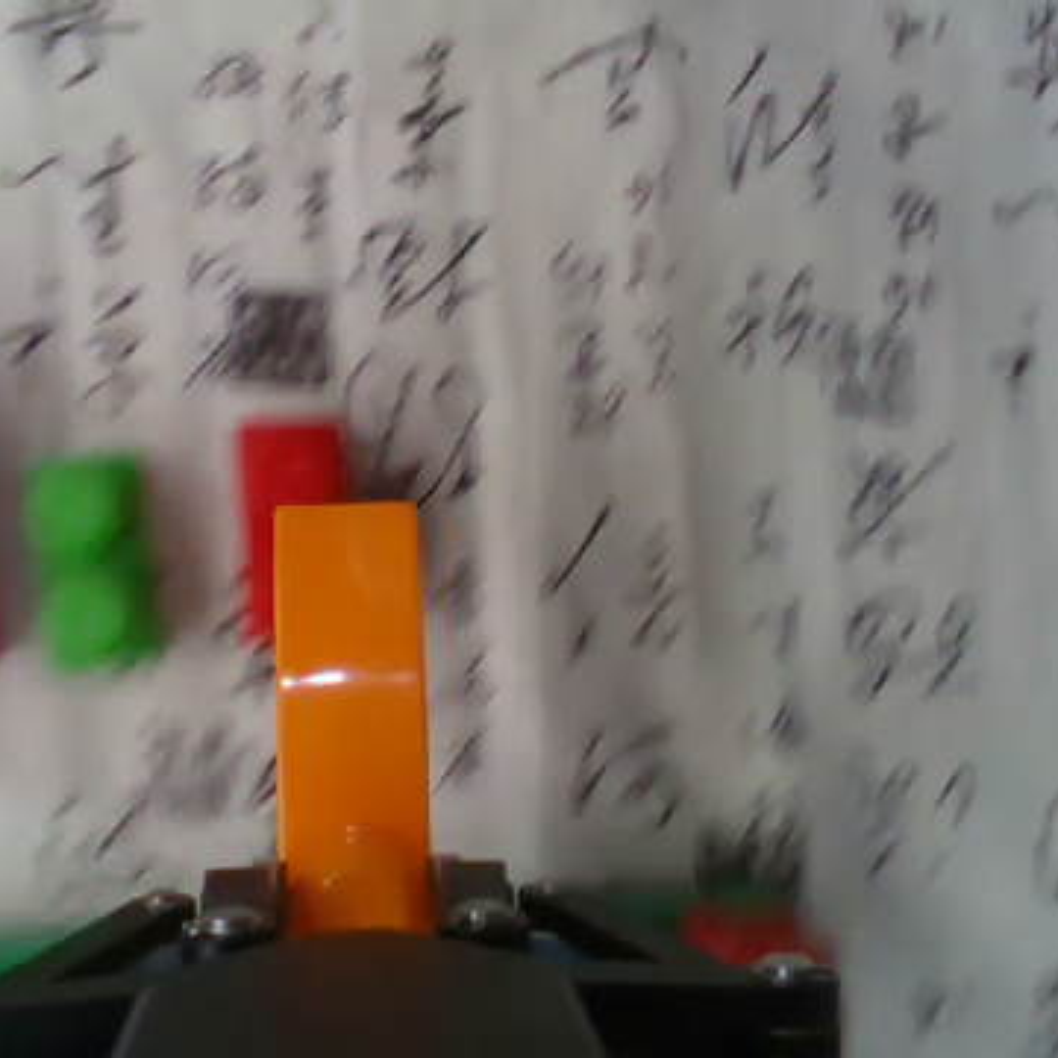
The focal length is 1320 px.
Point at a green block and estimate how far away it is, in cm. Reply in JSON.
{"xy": [86, 527], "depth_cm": 36.5}
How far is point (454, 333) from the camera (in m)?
0.411
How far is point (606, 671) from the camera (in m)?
0.412
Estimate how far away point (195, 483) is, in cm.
40.5
